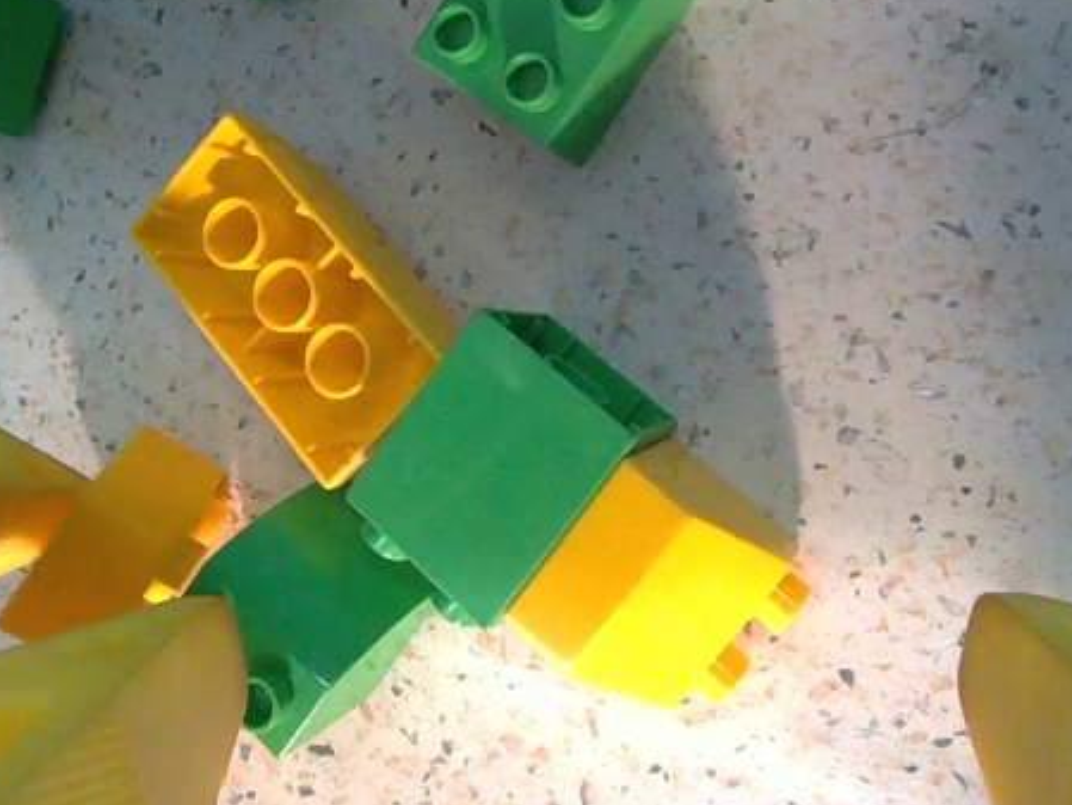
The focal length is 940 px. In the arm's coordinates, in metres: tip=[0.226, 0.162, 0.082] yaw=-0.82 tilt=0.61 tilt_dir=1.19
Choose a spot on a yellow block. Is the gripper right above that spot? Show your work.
Yellow block: at (643, 598)
Spot straight below the gripper: (684, 564)
Error right in the picture ≈ -0.006 m
Error up in the picture ≈ -0.005 m
Picture right, in the arm's axes = (cos(yaw), sin(yaw)) = (cos(-0.82), sin(-0.82)) = (0.682, -0.731)
Picture up, in the arm's axes = (-sin(yaw), cos(yaw)) = (0.731, 0.682)
Move = error right · picture right + error up · picture up = -0.006 · (0.682, -0.731) + (-0.005) · (0.731, 0.682) = (-0.008, 0.001) m
Goal = tip + move = (0.226, 0.162) + (-0.008, 0.001) = (0.218, 0.163) m
Distance to move = √((-0.008)² + 0.001²) = 0.008 m
Lined up (within 0.02 m)? 0.008 < 0.02, so yes
